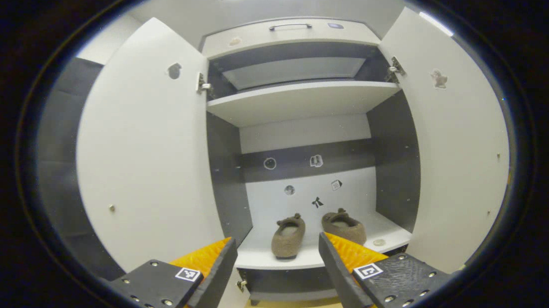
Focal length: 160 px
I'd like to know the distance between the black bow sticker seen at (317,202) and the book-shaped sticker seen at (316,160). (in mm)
178 millimeters
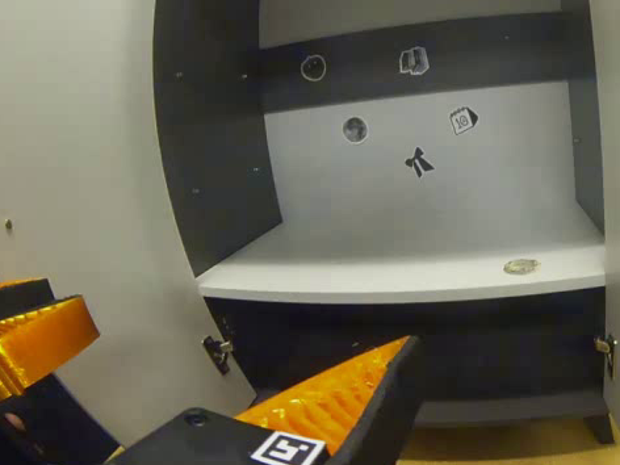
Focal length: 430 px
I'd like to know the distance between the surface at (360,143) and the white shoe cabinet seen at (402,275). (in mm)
304 millimeters
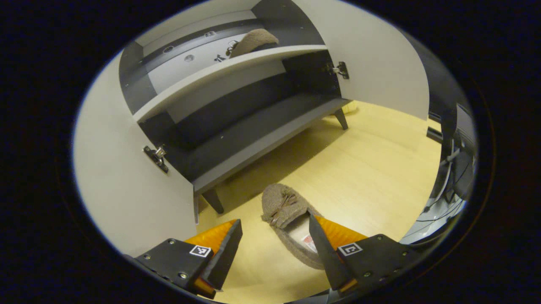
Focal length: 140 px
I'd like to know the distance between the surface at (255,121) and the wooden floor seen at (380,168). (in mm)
380 millimeters
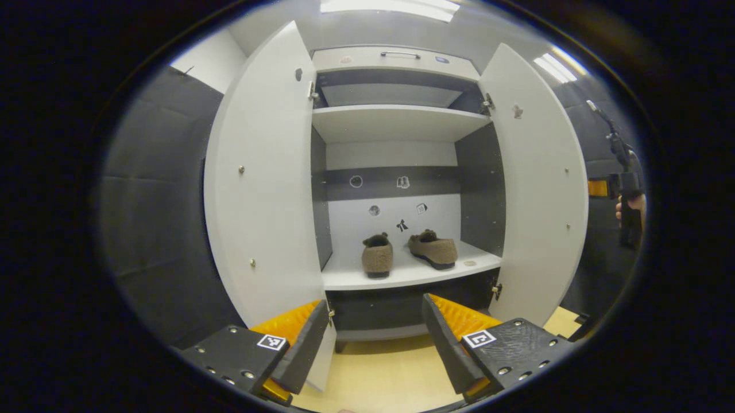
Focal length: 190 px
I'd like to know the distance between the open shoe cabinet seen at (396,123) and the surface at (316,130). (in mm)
234 millimeters
